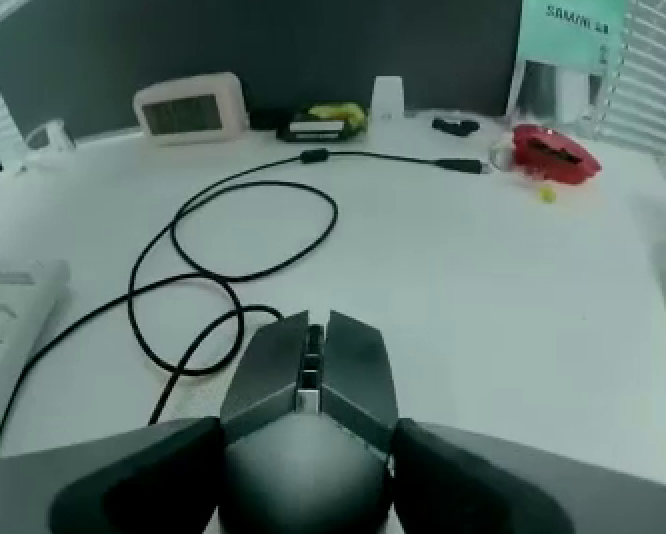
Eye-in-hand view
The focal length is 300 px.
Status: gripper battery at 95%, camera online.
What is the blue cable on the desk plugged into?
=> The cable is black, and its connector is unplugged.
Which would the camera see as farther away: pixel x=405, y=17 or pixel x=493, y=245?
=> pixel x=405, y=17
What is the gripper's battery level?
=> The gripper's battery is at 95%.
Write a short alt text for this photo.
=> A gripper reaches over a white desk with a computer mouse, a looped black cable and various small items on it.
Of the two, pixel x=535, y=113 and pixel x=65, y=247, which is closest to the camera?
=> pixel x=65, y=247
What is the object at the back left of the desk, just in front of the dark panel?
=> A pale digital clock or display
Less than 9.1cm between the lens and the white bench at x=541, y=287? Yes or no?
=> No.
